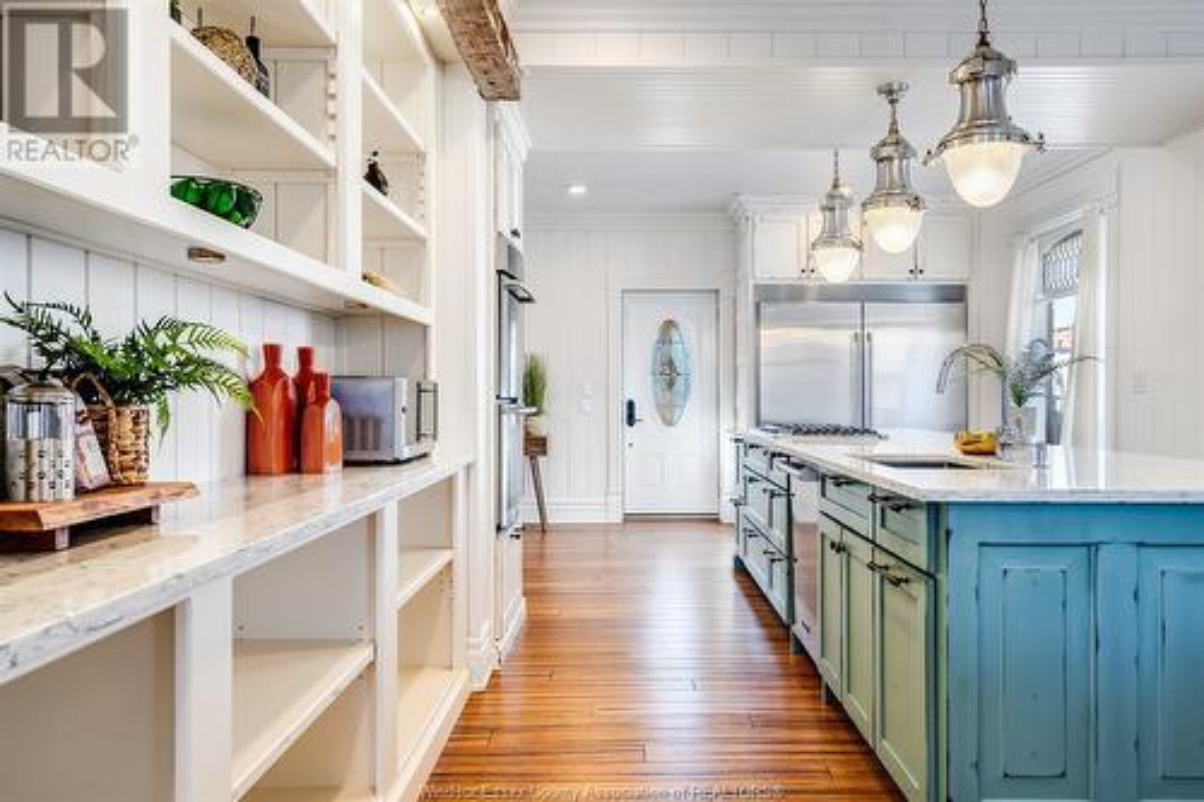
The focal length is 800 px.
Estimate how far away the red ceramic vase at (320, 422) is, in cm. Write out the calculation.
Edge pixels: (321, 371), (320, 474)
Real span ≈ 29.6 cm
Span in the image = √((321 - 320)² + (474 - 371)²) = 103 px
Distance from the camera = focal length × real span / span in the image = 800 × 29.6 / 103 = 229.9 cm
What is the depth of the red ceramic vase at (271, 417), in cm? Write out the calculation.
Edge pixels: (270, 343), (270, 475)
Real span ≈ 37.8 cm
Span in the image = 475 - 343 = 132 px
Distance from the camera = focal length × real span / span in the image = 800 × 37.8 / 132 = 229.1 cm
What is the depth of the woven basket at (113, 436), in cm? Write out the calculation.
Edge pixels: (91, 374), (134, 484)
Real span ≈ 20.2 cm
Span in the image = √((134 - 91)² + (484 - 374)²) = 118 px
Distance from the camera = focal length × real span / span in the image = 800 × 20.2 / 118 = 136.9 cm
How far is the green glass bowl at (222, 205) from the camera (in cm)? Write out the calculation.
Edge pixels: (171, 177), (259, 212)
Real span ≈ 18.5 cm
Span in the image = √((259 - 171)² + (212 - 177)²) = 95 px
Distance from the camera = focal length × real span / span in the image = 800 × 18.5 / 95 = 155.8 cm
